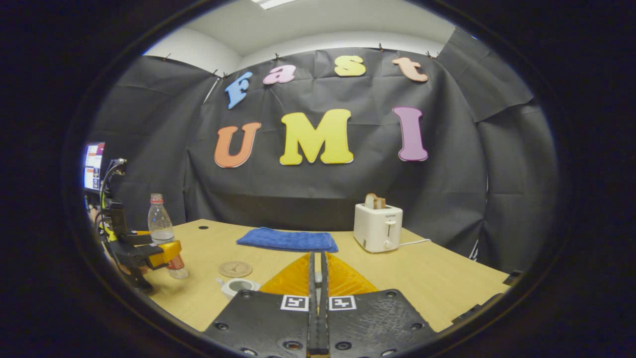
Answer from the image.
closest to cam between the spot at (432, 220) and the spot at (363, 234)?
The spot at (363, 234)
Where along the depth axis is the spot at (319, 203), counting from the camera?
70.5 cm
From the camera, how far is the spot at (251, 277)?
30.1 cm
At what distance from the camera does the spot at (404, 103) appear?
62.9 cm
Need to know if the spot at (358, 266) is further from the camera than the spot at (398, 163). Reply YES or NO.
NO
